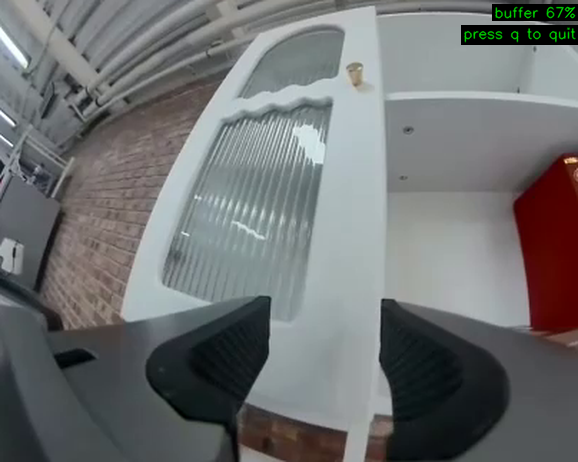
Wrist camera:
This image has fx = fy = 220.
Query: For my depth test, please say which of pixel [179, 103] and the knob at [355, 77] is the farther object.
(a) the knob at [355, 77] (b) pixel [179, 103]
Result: b
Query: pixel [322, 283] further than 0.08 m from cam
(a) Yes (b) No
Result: a
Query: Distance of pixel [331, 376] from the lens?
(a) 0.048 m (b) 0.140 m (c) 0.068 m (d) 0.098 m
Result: b
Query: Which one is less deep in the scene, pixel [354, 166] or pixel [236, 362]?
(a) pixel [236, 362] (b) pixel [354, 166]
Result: a
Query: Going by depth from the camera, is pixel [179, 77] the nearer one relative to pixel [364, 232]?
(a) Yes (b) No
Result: b
